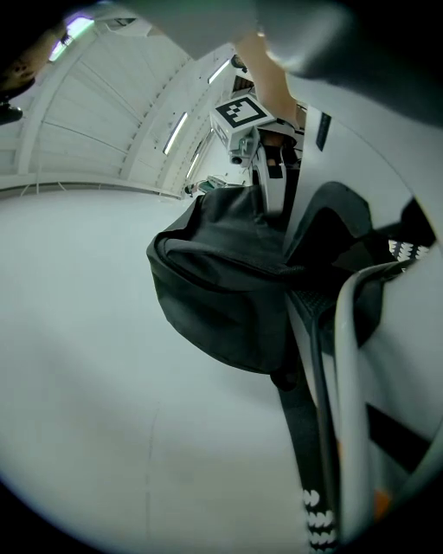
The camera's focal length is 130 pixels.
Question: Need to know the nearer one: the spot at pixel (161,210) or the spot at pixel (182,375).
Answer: The spot at pixel (182,375)

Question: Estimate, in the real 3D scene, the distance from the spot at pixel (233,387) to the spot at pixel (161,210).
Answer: 1.847 m

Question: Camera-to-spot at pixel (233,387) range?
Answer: 0.248 m

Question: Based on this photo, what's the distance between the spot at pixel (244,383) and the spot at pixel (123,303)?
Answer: 0.374 m

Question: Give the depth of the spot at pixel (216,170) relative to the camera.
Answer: 5.183 m

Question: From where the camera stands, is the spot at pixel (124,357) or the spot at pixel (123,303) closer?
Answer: The spot at pixel (124,357)

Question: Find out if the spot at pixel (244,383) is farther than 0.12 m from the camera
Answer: Yes

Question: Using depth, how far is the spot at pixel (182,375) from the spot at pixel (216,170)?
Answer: 7.173 m

